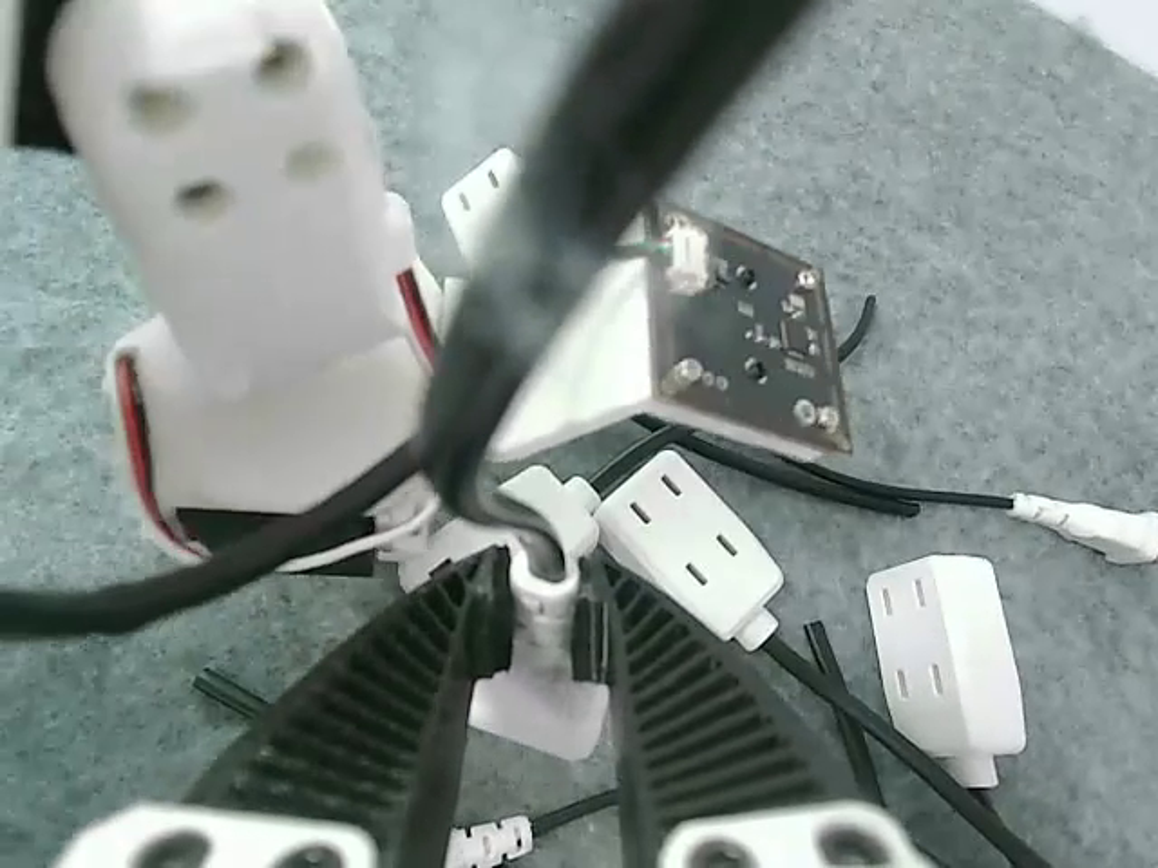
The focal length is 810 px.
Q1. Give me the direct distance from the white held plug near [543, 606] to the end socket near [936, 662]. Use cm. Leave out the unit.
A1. 13.4

